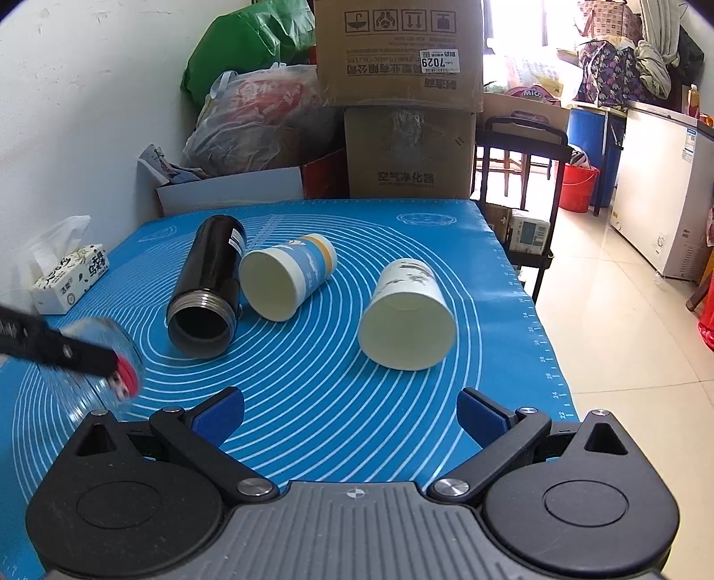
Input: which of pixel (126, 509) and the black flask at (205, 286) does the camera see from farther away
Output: It would be the black flask at (205, 286).
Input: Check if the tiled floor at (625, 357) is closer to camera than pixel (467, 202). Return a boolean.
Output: False
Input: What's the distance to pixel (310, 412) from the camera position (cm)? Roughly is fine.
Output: Estimated at 23 cm.
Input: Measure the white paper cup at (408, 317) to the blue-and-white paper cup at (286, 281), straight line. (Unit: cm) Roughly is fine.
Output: Straight line: 11 cm.
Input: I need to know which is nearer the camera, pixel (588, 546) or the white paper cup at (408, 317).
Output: Pixel (588, 546), by the look of it.
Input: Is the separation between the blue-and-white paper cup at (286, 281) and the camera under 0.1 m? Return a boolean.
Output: False
